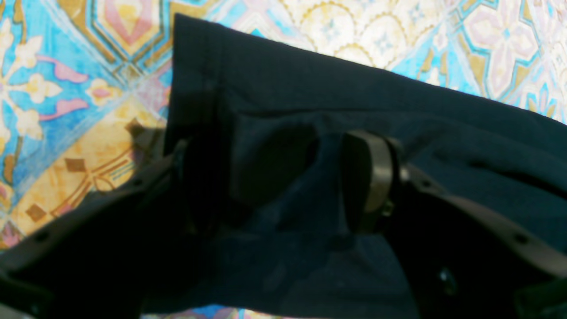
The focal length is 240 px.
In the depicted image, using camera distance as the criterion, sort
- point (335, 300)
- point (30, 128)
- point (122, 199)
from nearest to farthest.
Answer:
point (122, 199) < point (30, 128) < point (335, 300)

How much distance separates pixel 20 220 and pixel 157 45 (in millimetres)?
116

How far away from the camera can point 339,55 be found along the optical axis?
13.9 centimetres

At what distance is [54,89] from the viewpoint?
0.12 m

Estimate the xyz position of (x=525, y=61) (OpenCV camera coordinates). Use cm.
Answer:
(18.4, -7.8, 18.3)

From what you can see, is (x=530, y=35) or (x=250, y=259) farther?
(x=530, y=35)

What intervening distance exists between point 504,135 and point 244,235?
178 millimetres

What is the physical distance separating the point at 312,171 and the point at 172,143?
0.07 metres

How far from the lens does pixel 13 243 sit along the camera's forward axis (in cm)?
12.3

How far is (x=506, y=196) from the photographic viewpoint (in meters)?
0.17

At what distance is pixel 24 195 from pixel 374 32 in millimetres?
213

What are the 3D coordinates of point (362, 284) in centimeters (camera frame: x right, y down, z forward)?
(4.6, 7.6, 14.9)

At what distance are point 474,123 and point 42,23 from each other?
0.784ft

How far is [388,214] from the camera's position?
0.09 m

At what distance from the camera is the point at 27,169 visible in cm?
11.9

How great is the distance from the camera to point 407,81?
0.14 meters

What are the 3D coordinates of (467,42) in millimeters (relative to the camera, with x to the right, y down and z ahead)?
(125, -83, 166)

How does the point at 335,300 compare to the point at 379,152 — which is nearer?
the point at 379,152

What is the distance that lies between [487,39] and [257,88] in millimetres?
174

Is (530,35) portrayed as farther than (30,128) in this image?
Yes

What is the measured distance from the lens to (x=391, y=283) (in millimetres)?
153

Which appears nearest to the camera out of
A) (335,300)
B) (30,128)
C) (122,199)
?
(122,199)

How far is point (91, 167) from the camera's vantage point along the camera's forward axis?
0.408ft
